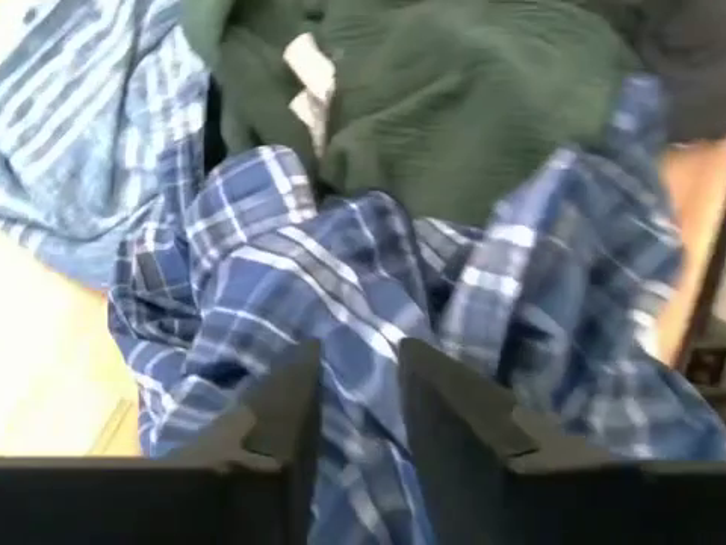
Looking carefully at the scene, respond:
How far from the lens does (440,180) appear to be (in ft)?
1.040

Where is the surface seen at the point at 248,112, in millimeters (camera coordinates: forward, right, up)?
(307, -73, 102)

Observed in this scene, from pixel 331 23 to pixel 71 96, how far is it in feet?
0.695

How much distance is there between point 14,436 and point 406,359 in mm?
380

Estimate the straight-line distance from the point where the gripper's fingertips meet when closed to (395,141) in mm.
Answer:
232

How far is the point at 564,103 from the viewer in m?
0.330

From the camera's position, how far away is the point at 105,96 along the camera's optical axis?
0.372 meters

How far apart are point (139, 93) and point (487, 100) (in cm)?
25.8

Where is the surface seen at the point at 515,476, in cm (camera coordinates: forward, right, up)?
(5.7, 1.7, -2.3)

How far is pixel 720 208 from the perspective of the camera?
1.761ft

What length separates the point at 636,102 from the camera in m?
0.342

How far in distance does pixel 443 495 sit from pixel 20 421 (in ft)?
1.270

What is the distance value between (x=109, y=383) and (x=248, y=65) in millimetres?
258

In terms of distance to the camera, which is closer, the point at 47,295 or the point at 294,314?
the point at 294,314

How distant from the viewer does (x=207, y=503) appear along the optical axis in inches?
1.30

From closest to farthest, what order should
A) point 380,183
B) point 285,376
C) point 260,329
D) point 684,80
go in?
point 285,376
point 260,329
point 380,183
point 684,80

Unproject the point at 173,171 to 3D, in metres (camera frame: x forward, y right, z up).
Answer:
(0.317, -0.127, 0.067)

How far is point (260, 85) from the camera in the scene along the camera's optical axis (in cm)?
31.6

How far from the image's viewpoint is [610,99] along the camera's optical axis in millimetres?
347

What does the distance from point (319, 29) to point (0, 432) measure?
377 millimetres

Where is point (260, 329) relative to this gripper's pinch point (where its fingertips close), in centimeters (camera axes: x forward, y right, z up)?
(7.9, -4.1, -0.2)

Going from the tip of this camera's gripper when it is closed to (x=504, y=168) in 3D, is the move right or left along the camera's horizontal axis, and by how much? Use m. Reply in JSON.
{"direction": "right", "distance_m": 0.088}

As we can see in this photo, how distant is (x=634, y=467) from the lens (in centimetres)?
4.0

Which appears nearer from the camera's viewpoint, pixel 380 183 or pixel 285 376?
pixel 285 376

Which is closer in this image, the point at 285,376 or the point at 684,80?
the point at 285,376

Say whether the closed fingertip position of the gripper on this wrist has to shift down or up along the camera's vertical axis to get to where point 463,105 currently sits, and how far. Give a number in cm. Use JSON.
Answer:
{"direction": "up", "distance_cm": 12.7}

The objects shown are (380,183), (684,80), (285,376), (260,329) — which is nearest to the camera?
(285,376)
